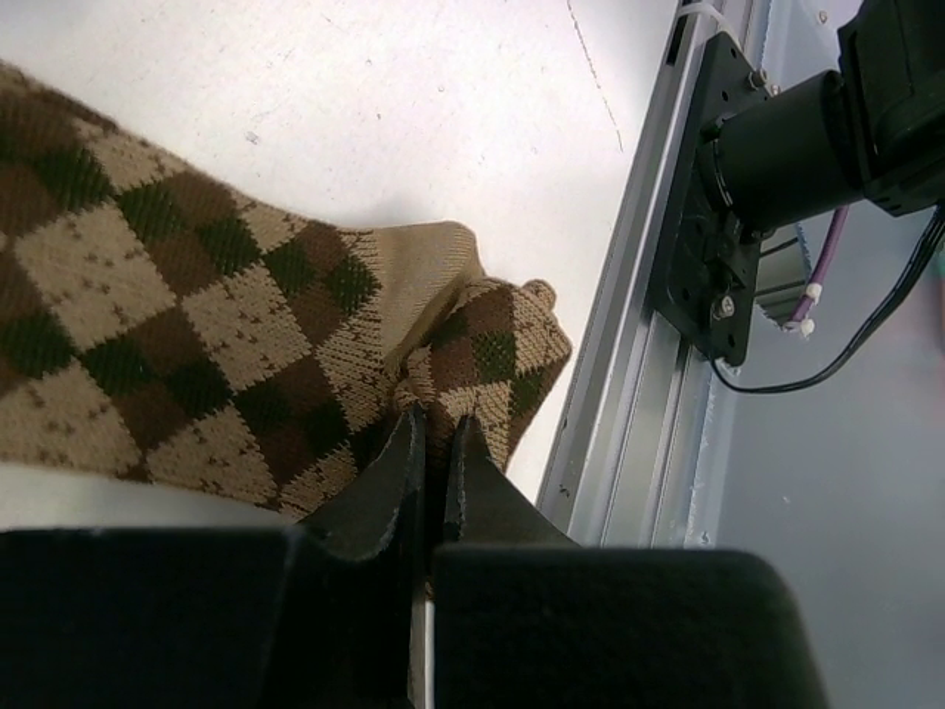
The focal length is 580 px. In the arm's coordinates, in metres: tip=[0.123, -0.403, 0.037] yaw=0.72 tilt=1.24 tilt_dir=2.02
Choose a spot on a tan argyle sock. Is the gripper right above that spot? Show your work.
Tan argyle sock: pixel (204, 338)
Going straight down, the gripper lands at: (390, 437)
Gap right in the image ≈ -0.056 m
Gap up in the image ≈ 0.018 m
Image right, in the arm's axes = (cos(yaw), sin(yaw)) = (cos(0.72), sin(0.72)) = (0.752, 0.659)
Image up, in the arm's axes = (-sin(yaw), cos(yaw)) = (-0.659, 0.752)
Move = gap right * image right + gap up * image up = -0.056 * (0.752, 0.659) + 0.018 * (-0.659, 0.752) = (-0.054, -0.023) m
Goal = tip + move = (0.123, -0.403) + (-0.054, -0.023) = (0.069, -0.426) m
Distance to move = sqrt((-0.054)^2 + (-0.023)^2) = 0.059 m
Lined up (within 0.02 m)? 0.059 >= 0.02, so no
